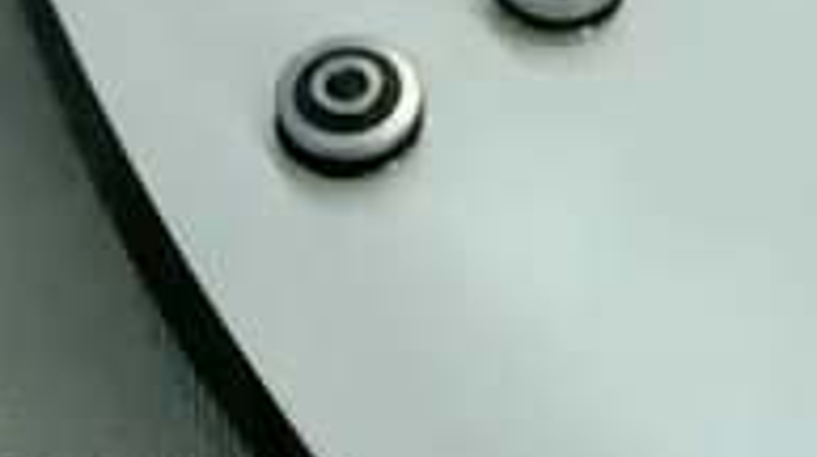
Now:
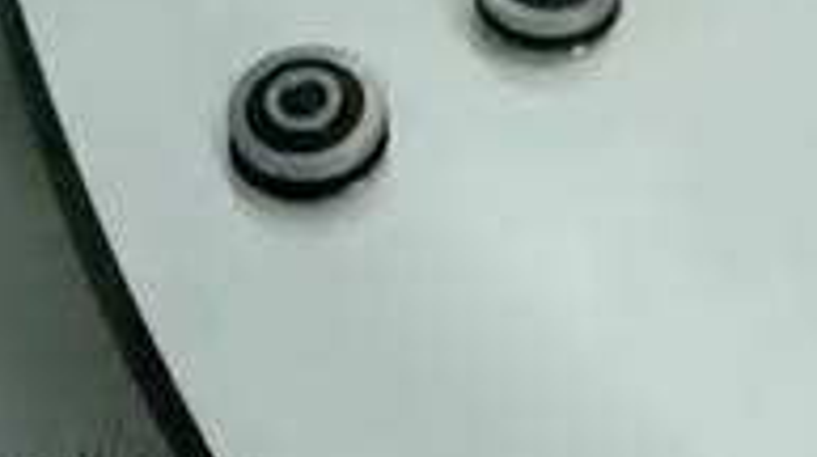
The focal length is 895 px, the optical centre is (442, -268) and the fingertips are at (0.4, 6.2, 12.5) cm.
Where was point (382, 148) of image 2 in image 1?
[418, 129]
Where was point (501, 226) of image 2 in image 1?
[529, 206]
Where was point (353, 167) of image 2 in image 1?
[392, 146]
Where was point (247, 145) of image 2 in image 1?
[295, 127]
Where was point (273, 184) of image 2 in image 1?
[319, 162]
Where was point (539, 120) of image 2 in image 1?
[557, 101]
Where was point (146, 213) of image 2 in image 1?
[195, 193]
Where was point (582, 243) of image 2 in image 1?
[608, 210]
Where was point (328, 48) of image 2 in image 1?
[365, 37]
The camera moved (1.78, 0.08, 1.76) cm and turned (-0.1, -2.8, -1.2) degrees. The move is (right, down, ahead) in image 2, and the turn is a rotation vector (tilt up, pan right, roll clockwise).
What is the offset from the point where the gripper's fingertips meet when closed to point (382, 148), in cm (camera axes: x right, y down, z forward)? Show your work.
In image 1: (418, 129)
Lens distortion: large, but it has little effect on this depth
Without the rotation = (418, 129) rotated by (0.1, 2.8, 1.2) degrees = (453, 127)
Parallax in x = 453 - 382 = 71 px
Pixels from centre = 453 - 442 = 11 px
Depth = (focal length * move right - pixels from centre * move ahead) / parallax = (895 * 1.78 - 11 * 1.76) / 71 = (1593.1 - 19.36) / 71 = 1573.74 / 71 = 22.2 cm
Right of the camera: about -1.6 cm
Down from the camera: about 11.2 cm
Offset = (right, down, depth) - fingertips = (-1.6, 11.2, 22.2) - (0.4, 6.2, 12.5) = (-2.0, 5.0, 9.7) cm
Between the fingers? no
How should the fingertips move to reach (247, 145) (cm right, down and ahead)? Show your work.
In image 1: (295, 127)
Lens distortion: large, but it has little effect on this depth
Without the rotation = (295, 127) rotated by (0.1, 2.8, 1.2) degrees = (332, 120)
Parallax in x = 332 - 247 = 85 px
Pixels from centre = 332 - 442 = -110 px
Depth = (focal length * move right - pixels from centre * move ahead) / parallax = (895 * 1.78 - (-110) * 1.76) / 85 = (1593.1 - (-193.6)) / 85 = 1786.7 / 85 = 21.0 cm
Right of the camera: about -5.0 cm
Down from the camera: about 10.7 cm
Offset = (right, down, depth) - fingertips = (-5.0, 10.7, 21.0) - (0.4, 6.2, 12.5) = (-5.4, 4.5, 8.5) cm
Between the fingers? no
